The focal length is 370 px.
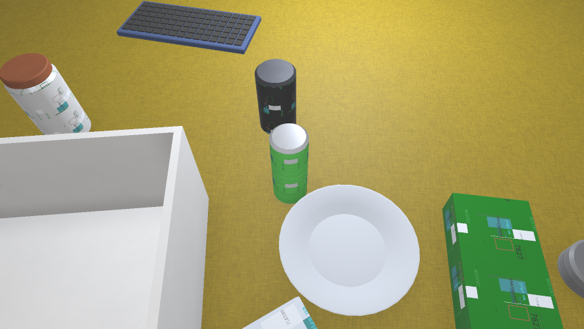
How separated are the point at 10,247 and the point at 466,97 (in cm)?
80.7

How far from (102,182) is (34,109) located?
7.34 inches

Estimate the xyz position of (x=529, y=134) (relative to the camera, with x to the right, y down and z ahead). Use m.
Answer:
(0.423, -0.053, 0.660)

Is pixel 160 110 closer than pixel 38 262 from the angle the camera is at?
No

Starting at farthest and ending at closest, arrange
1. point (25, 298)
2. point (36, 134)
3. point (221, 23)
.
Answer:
point (221, 23)
point (36, 134)
point (25, 298)

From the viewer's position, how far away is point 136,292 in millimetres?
498

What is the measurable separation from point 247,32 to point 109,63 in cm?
30.0

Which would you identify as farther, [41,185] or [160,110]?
[160,110]

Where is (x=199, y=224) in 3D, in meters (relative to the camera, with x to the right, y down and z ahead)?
(-0.126, 0.083, 0.508)

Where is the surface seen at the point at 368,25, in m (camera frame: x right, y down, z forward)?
(0.178, -0.321, 0.860)

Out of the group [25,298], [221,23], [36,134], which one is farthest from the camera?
[221,23]

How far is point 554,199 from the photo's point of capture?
0.58m

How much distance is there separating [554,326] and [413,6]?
74.5 cm

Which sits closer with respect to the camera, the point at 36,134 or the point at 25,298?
the point at 25,298

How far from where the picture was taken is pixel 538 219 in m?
0.56

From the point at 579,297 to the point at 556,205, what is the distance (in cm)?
14.2

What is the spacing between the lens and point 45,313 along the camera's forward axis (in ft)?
1.58

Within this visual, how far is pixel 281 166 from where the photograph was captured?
498mm

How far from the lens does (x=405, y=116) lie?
0.69 m

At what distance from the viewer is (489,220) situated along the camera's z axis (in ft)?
1.66

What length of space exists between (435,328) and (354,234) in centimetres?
15.6

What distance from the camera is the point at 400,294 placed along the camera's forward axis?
1.556ft

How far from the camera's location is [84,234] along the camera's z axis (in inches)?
21.59
